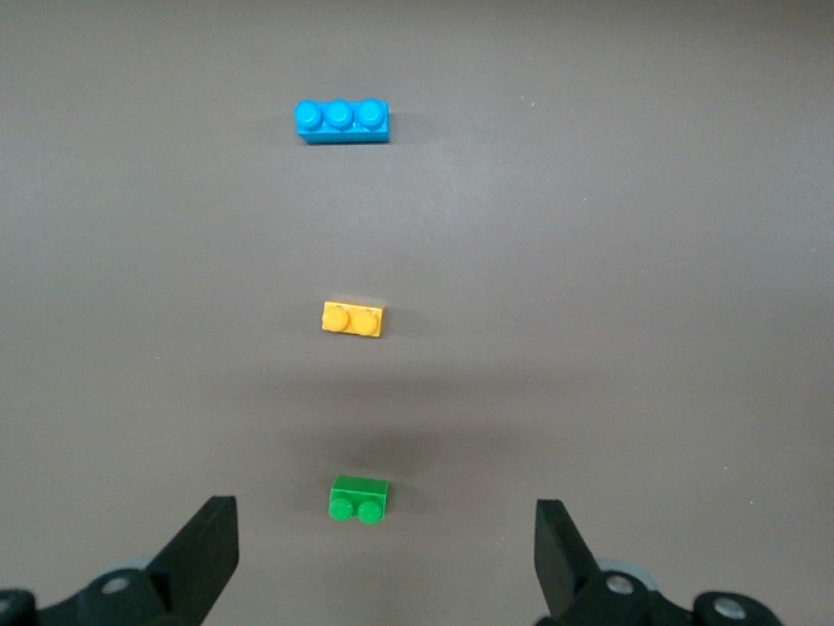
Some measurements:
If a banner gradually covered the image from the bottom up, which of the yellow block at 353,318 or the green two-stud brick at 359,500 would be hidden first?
the green two-stud brick

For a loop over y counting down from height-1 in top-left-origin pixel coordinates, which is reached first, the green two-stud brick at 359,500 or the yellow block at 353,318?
the green two-stud brick

